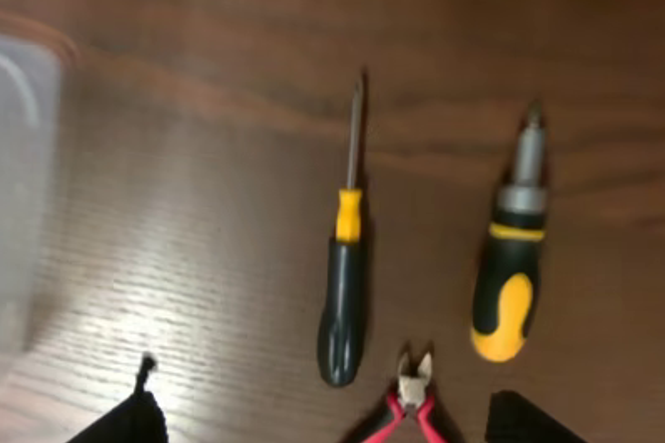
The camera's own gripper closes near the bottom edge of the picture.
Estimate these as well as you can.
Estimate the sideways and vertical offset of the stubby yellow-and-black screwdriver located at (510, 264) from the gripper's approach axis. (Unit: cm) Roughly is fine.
It's 9 cm right and 4 cm down.
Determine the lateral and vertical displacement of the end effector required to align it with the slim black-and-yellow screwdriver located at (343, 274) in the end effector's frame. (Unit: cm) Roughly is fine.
You'd move 1 cm right and 5 cm down.
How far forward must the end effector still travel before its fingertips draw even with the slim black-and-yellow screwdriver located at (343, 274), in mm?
That'd be 155 mm.
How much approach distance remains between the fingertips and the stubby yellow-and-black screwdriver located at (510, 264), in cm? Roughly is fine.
About 15 cm, forward only.
